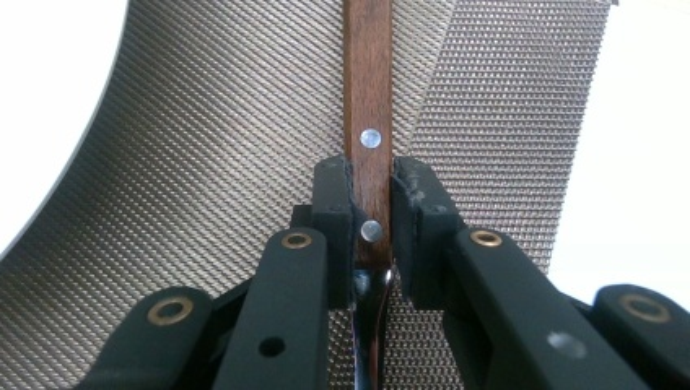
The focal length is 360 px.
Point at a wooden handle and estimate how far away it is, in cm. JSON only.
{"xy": [375, 199], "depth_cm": 9.5}
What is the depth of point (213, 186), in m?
0.114
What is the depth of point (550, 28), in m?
0.125
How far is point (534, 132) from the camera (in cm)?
11.8
